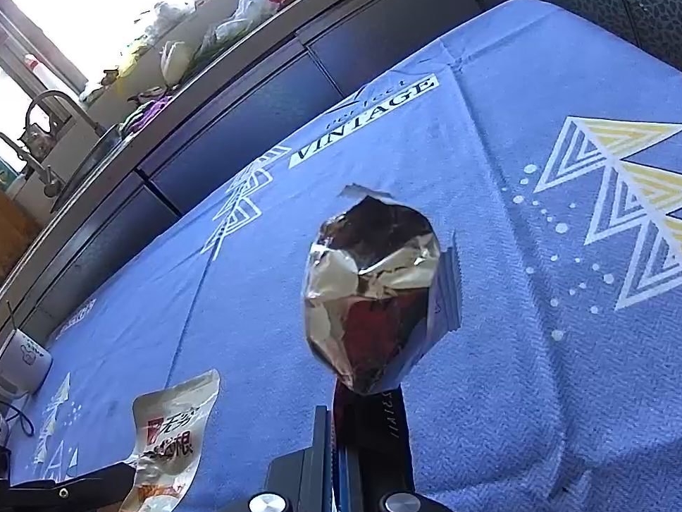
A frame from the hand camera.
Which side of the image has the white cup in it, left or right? left
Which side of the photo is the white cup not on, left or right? right
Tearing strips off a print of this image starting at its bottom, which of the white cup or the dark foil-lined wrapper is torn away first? the white cup
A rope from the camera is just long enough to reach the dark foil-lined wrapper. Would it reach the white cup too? no
